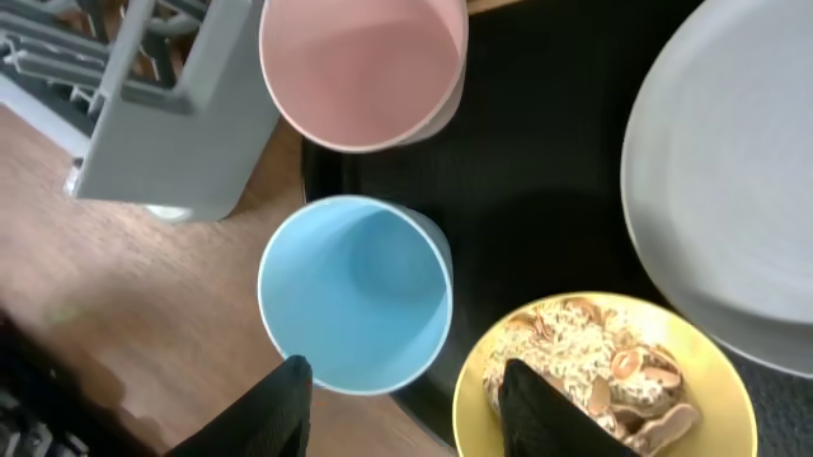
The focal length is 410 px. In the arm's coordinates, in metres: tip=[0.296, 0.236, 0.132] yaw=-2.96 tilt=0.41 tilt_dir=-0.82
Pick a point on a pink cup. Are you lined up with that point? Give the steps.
Pink cup: at (362, 57)
Spot straight below the gripper: (460, 268)
Error right in the picture ≈ -0.050 m
Error up in the picture ≈ 0.111 m
Picture right, in the arm's axes = (cos(yaw), sin(yaw)) = (cos(-2.96), sin(-2.96)) = (-0.984, -0.181)
Picture up, in the arm's axes = (-sin(yaw), cos(yaw)) = (0.181, -0.984)
Move = error right × picture right + error up × picture up = -0.050 × (-0.984, -0.181) + 0.111 × (0.181, -0.984) = (0.069, -0.100) m
Target = tip + move = (0.296, 0.236) + (0.069, -0.100) = (0.365, 0.136) m
Distance to move = √(0.069² + (-0.100)²) = 0.121 m
Lined up (within 0.02 m)? 0.121 ≥ 0.02, so no
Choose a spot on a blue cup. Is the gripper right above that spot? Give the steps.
Blue cup: at (353, 284)
Spot straight below the gripper: (460, 268)
Error right in the picture ≈ -0.056 m
Error up in the picture ≈ -0.008 m
Picture right, in the arm's axes = (cos(yaw), sin(yaw)) = (cos(-2.96), sin(-2.96)) = (-0.984, -0.181)
Picture up, in the arm's axes = (-sin(yaw), cos(yaw)) = (0.181, -0.984)
Move = error right × picture right + error up × picture up = -0.056 × (-0.984, -0.181) + (-0.008) × (0.181, -0.984) = (0.054, 0.018) m
Target = tip + move = (0.296, 0.236) + (0.054, 0.018) = (0.350, 0.254) m
Distance to move = √(0.054² + 0.018²) = 0.057 m
Lined up (within 0.02 m)? 0.057 ≥ 0.02, so no
